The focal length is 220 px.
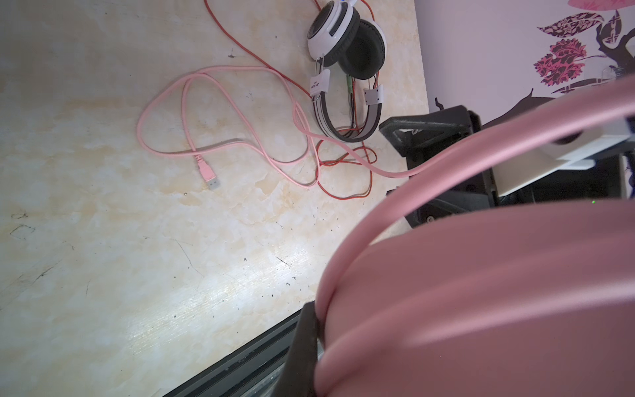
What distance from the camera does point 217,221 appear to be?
326 mm

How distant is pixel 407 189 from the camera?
0.196 ft

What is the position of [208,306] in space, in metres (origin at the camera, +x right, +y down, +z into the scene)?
(-0.160, 0.157, 0.316)

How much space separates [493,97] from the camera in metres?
0.604

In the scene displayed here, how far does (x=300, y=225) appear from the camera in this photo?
40.6cm

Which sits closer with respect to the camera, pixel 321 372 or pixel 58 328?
pixel 321 372

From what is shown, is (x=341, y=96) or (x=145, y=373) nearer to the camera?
(x=145, y=373)

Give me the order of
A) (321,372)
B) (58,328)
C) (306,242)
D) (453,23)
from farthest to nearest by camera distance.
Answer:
1. (453,23)
2. (306,242)
3. (58,328)
4. (321,372)

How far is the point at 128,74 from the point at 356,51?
366mm

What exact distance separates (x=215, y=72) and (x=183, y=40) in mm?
50

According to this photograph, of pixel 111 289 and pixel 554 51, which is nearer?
pixel 111 289

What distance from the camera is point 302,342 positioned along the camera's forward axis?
0.228 feet

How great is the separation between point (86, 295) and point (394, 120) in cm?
36.3

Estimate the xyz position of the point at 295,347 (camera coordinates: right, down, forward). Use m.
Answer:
(-0.008, 0.046, 0.069)

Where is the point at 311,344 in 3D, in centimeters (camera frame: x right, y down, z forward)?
(-0.3, 4.5, 6.9)

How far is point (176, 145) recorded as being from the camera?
29.8 centimetres

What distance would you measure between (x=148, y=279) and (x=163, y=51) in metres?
0.276

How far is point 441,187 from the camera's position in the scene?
0.057 meters

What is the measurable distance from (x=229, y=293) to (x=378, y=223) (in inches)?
13.43

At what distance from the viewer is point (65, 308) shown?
23.7cm

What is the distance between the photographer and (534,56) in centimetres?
52.6

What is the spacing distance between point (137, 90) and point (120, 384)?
0.329 m

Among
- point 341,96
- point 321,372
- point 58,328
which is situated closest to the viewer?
point 321,372
